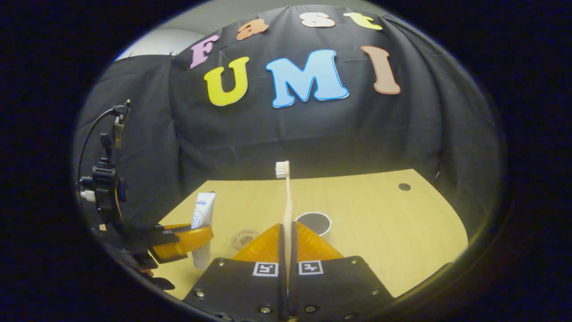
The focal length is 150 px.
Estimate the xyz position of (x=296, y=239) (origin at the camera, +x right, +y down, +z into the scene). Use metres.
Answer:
(0.008, 0.071, 0.106)

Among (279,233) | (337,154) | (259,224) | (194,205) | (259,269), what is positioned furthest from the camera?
(337,154)

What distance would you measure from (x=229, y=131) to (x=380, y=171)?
84.1cm

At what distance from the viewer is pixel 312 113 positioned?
59.3 cm

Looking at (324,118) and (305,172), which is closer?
(324,118)

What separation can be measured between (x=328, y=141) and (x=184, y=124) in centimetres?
95.2

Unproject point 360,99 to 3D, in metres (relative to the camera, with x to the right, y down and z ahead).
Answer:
(0.319, -0.323, 0.498)

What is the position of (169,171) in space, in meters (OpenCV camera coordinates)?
(-0.792, 0.051, 0.723)

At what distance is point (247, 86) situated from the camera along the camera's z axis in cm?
61.8

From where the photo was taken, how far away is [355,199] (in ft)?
1.386

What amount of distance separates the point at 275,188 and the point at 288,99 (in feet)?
1.503

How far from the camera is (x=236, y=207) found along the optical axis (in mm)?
489

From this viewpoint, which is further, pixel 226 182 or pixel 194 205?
pixel 226 182

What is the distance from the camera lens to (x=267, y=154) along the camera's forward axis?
28.99 inches

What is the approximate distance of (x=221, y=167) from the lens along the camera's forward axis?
0.846 meters

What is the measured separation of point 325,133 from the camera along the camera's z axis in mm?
612

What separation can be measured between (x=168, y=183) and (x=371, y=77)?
1356mm

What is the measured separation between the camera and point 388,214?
31.5 cm

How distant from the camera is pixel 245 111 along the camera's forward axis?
674 millimetres

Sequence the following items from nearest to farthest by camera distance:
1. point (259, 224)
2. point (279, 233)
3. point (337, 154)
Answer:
1. point (279, 233)
2. point (259, 224)
3. point (337, 154)

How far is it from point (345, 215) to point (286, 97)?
1.955ft

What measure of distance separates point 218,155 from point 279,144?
411 mm
